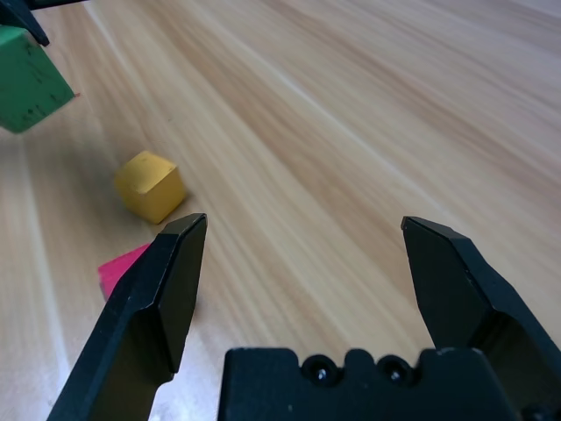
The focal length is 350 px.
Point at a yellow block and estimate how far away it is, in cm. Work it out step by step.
Pixel: (149, 184)
Endpoints: (127, 162), (174, 209)
Size in pixels = sqrt((174 - 127)^2 + (209 - 162)^2) = 66 px
Actual size: about 5.4 cm
Depth = focal length * actual size / size in pixels = 350 * 5.4 / 66 = 28.6 cm
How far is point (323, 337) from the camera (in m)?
0.222
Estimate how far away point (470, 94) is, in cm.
39.5
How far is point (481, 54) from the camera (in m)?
0.456
